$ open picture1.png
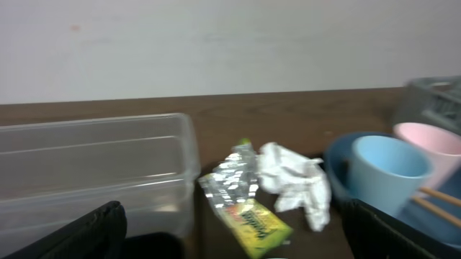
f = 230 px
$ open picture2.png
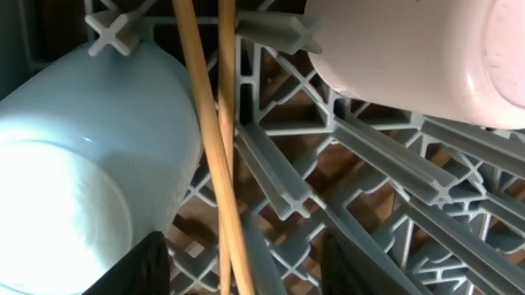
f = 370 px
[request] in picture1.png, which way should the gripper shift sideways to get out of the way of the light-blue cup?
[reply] Left.
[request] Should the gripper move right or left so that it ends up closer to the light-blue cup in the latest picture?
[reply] Left.
